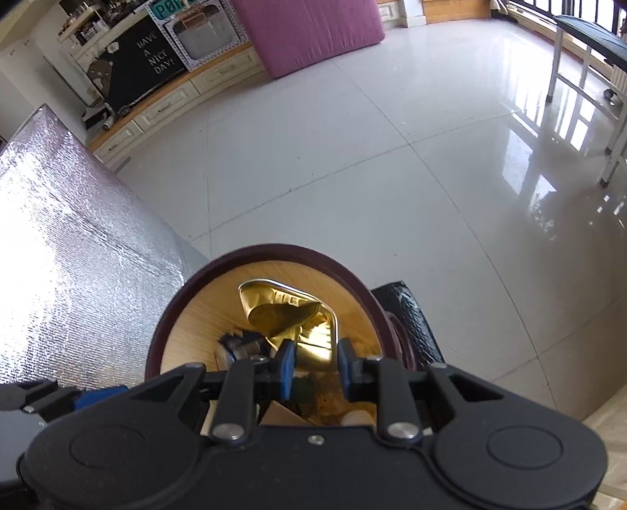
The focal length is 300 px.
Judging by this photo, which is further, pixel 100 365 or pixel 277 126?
pixel 277 126

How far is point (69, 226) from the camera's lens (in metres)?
0.30

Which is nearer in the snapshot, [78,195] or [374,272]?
[78,195]

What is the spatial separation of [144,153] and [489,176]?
1.92m

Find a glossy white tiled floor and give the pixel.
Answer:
(352,162)

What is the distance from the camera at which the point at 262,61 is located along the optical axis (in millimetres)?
1407

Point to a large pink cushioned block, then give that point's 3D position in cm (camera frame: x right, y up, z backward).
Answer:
(304,25), at (-5.4, 124.5, -126.2)

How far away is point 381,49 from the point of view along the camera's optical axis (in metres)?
1.39

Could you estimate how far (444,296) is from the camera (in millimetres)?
706

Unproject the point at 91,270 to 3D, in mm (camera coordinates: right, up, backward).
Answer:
(-295, -15, -315)

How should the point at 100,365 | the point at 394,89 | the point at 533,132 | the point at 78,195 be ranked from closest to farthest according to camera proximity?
1. the point at 100,365
2. the point at 78,195
3. the point at 533,132
4. the point at 394,89

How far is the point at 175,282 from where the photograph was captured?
48.1cm

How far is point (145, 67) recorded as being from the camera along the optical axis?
1400mm

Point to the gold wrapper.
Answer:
(295,318)

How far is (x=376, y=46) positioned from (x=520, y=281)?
60.33 inches

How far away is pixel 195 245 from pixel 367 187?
2.161ft

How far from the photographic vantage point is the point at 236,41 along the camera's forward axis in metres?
1.43

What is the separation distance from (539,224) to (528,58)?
1.22 m

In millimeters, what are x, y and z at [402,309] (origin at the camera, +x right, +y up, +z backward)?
(147, -89, -474)

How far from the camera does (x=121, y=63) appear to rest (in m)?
1.31
